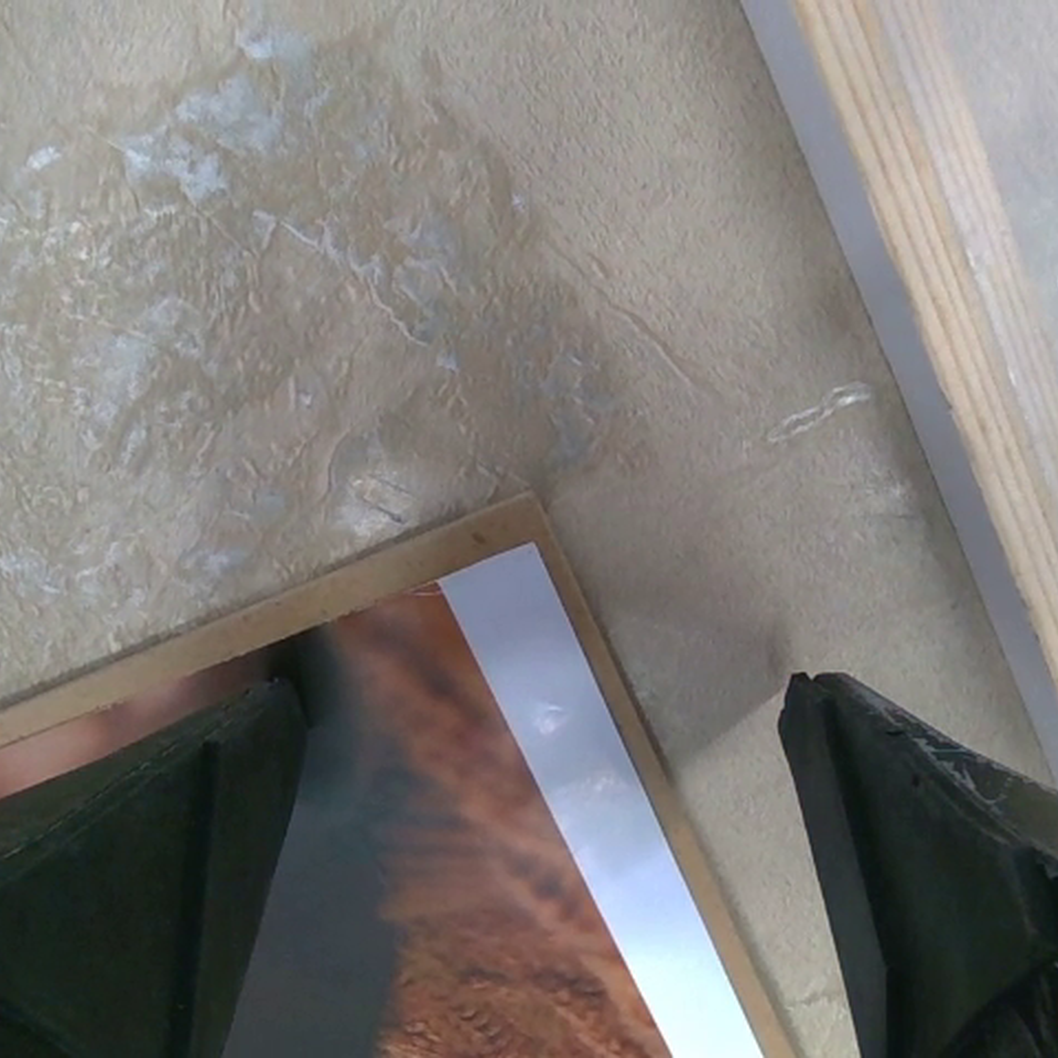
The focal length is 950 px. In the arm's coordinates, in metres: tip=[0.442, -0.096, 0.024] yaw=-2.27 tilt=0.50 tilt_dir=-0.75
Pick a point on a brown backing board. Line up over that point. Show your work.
Brown backing board: pixel (444, 549)
Where the gripper would land: (549, 680)
Gap right in the image: about -0.016 m
Gap up in the image: about 0.023 m
Image right, in the arm's axes = (cos(yaw), sin(yaw)) = (cos(-2.27), sin(-2.27)) = (-0.644, -0.765)
Image up, in the arm's axes = (-sin(yaw), cos(yaw)) = (0.765, -0.644)
Move = gap right * image right + gap up * image up = -0.016 * (-0.644, -0.765) + 0.023 * (0.765, -0.644) = (0.028, -0.003) m
Target = tip + move = (0.442, -0.096) + (0.028, -0.003) = (0.470, -0.099) m
Length of the move = sqrt(0.028^2 + (-0.003)^2) = 0.028 m
Lined up already (within 0.02 m)? 0.028 >= 0.02, so no
